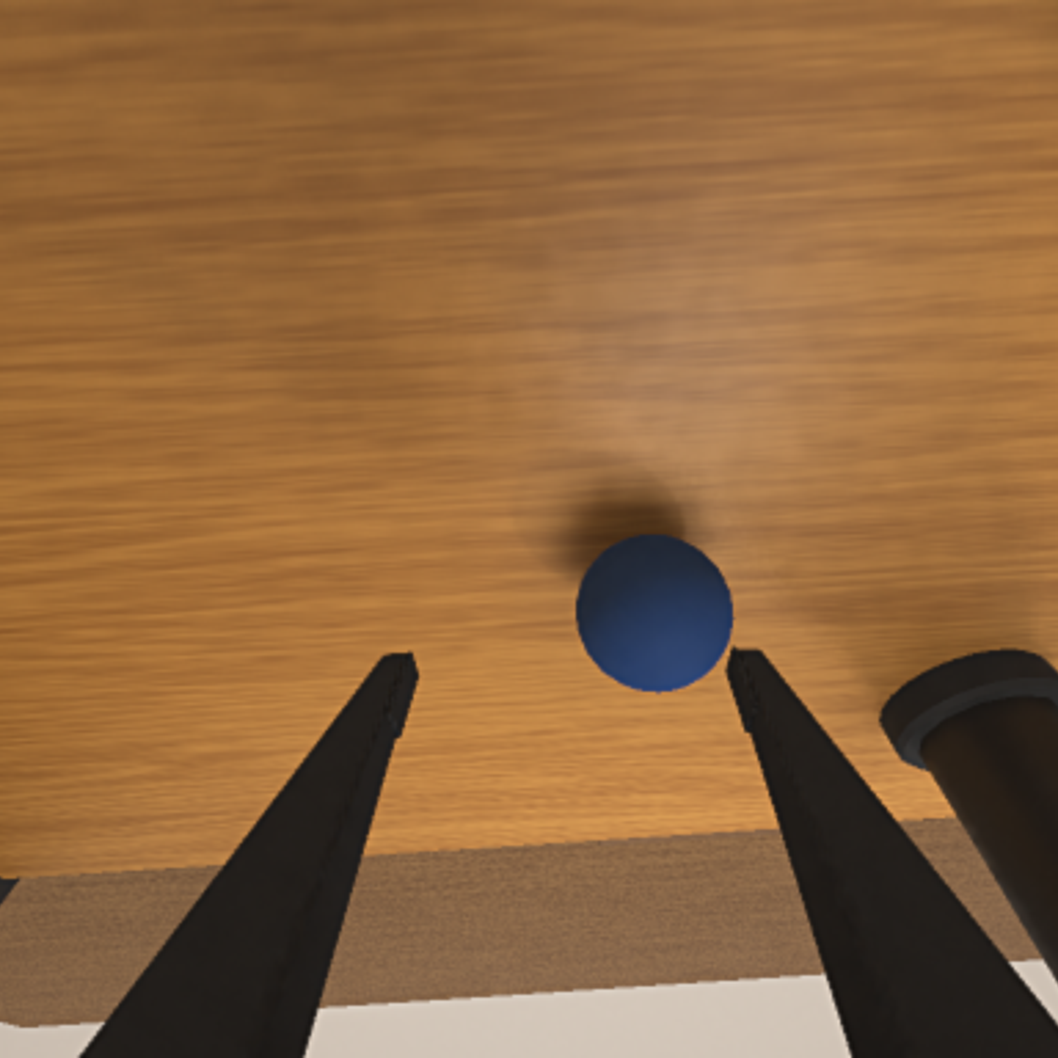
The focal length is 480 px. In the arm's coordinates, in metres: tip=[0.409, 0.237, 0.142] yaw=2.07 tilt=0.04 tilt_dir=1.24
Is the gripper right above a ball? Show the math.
Ball: at (654, 613)
Spot straight below the gripper: (564, 484)
Offset right in the picture ≈ 0.027 m
Offset up in the picture ≈ -0.018 m
Picture right, in the arm's axes = (cos(yaw), sin(yaw)) = (cos(2.07), sin(2.07)) = (-0.479, 0.878)
Picture up, in the arm's axes = (-sin(yaw), cos(yaw)) = (-0.878, -0.479)
Move = offset right · picture right + offset up · picture up = 0.027 · (-0.479, 0.878) + (-0.018) · (-0.878, -0.479) = (0.003, 0.032) m
Goal = tip + move = (0.409, 0.237) + (0.003, 0.032) = (0.412, 0.269) m
Distance to move = √(0.003² + 0.032²) = 0.032 m
Lined up (within 0.02 m)? 0.032 ≥ 0.02, so no
